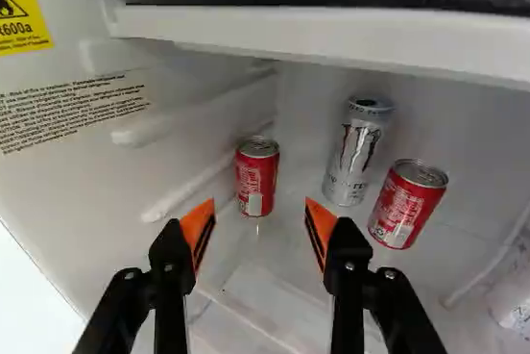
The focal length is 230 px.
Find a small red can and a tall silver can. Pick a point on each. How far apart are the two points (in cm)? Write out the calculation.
Small red can: at (257, 177), depth ≈ 28.5 cm
Tall silver can: at (356, 153), depth ≈ 29.5 cm
Offset in the image plane ≈ 13.0 cm
Depth offset = 29.5 - 28.5 = 1.0 cm
Straight-line distance = √(offset in the image plane² + depth offset²) = √(13.0² + 1.0²) = 13.0 cm
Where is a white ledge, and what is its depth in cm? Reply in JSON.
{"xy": [325, 51], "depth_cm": 9.2}
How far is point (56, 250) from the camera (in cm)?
15.7
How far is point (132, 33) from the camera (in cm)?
13.7
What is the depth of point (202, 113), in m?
0.240
